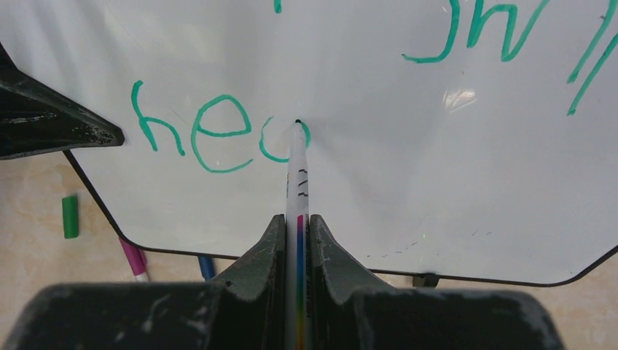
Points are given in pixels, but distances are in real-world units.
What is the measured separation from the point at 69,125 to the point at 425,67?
0.678 feet

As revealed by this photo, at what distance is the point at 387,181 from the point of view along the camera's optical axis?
21.4 cm

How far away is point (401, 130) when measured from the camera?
184 millimetres

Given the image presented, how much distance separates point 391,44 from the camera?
149 mm

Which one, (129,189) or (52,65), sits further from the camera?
(129,189)

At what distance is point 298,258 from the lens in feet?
0.33

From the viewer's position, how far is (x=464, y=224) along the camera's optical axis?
23.9 centimetres

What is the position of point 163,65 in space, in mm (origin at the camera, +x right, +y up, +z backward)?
(-77, 59, -166)

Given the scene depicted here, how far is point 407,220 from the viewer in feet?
0.79

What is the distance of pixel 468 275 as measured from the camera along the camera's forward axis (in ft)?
0.95

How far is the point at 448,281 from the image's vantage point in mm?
314

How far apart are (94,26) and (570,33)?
8.82 inches

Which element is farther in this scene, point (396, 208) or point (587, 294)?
point (587, 294)

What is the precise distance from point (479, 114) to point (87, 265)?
373mm

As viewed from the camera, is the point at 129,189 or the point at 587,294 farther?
the point at 587,294

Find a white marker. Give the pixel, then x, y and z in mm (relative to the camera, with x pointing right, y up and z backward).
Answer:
[297, 182], at (-6, -3, -150)

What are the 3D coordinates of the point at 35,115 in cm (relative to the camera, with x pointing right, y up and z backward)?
(-15.9, 3.6, -18.1)

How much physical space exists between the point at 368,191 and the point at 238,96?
0.355 ft
